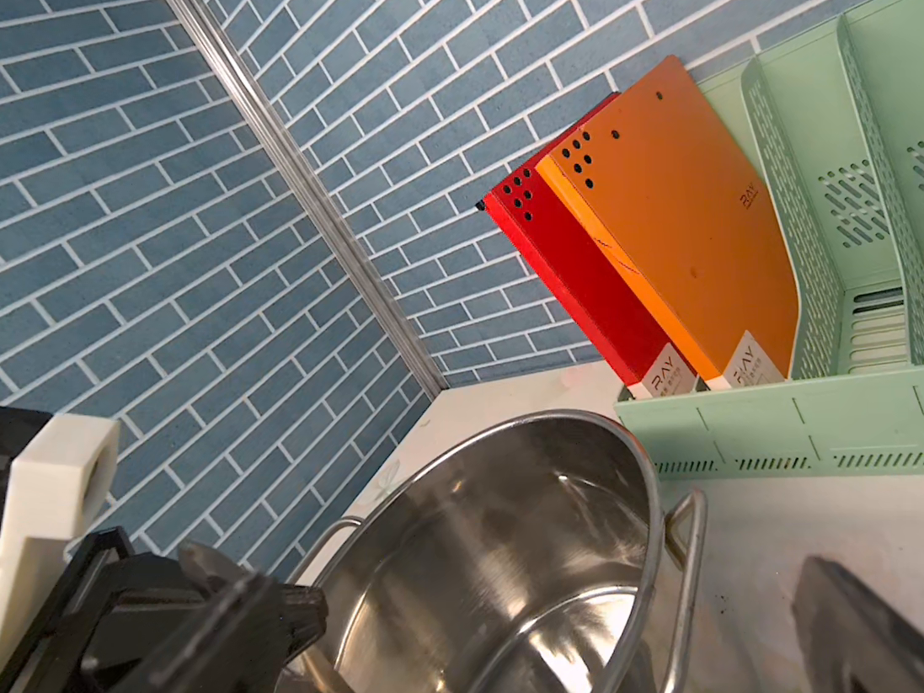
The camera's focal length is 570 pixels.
the handle near 692,508 left-right relation to gripper	right
TCP to the handle near 692,508 along tool axis	13.6cm
